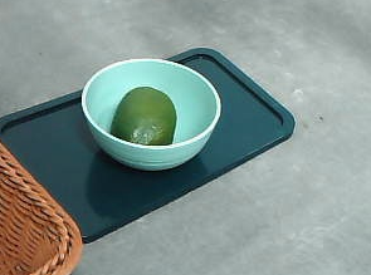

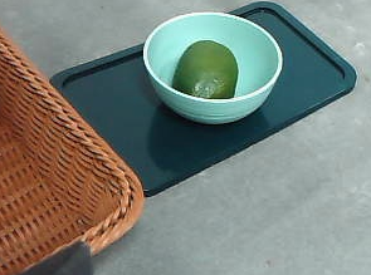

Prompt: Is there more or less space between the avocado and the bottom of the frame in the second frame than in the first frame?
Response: more

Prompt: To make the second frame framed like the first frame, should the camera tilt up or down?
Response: up

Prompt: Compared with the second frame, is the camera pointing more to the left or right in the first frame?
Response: right

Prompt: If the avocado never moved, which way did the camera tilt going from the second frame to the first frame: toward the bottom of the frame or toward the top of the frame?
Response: toward the top of the frame

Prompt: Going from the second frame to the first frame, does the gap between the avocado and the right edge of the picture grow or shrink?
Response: grow

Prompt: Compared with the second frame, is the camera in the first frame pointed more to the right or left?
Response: right

